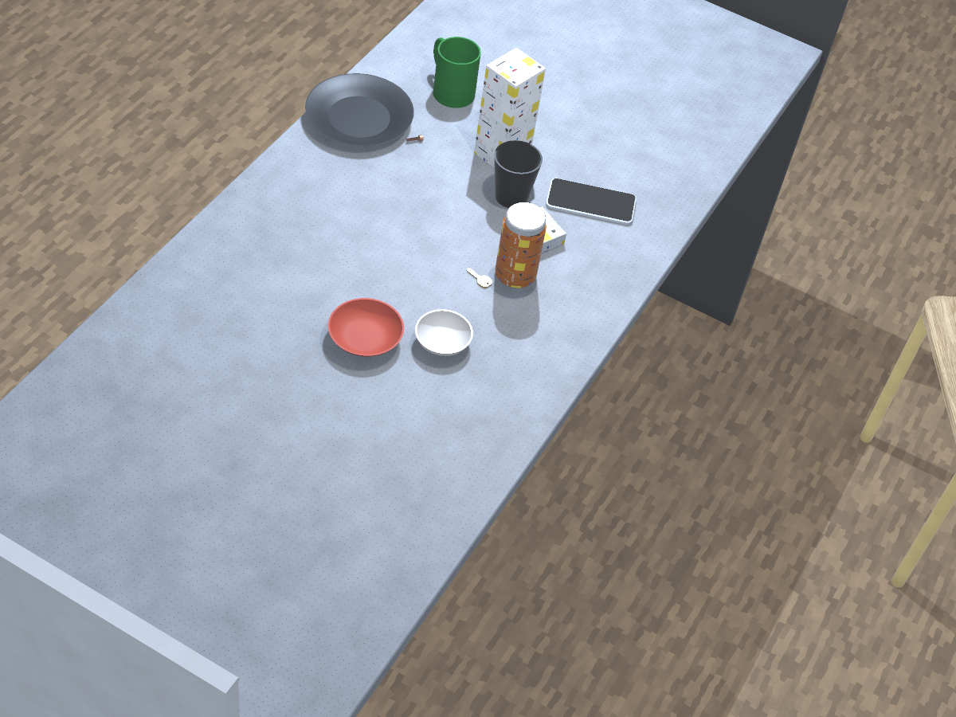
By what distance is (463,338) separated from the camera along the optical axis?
2.404 metres

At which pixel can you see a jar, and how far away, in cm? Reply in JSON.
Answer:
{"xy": [520, 244], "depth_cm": 241.3}

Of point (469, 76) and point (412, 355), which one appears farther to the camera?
point (469, 76)

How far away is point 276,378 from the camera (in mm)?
2324

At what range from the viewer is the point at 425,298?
246.2 centimetres

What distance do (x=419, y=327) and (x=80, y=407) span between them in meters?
0.534

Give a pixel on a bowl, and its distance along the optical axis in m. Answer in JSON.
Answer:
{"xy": [366, 327], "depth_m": 2.404}

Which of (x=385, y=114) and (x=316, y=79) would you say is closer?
(x=385, y=114)

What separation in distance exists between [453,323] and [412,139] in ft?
1.434

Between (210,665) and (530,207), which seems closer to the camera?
(210,665)

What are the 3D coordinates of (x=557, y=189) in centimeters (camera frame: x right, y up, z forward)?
(13.9, 29.6, 264.7)

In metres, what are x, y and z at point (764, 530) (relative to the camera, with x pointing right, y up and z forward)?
(0.616, -0.371, 3.252)

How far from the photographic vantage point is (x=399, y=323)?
94.23 inches

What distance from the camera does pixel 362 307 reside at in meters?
2.415

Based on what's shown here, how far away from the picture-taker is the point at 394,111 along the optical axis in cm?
273.2

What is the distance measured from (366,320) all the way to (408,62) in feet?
2.139

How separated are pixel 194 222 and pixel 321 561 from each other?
0.689 meters

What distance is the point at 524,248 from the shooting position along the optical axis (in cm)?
241.9

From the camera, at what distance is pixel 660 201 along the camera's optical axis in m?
2.666
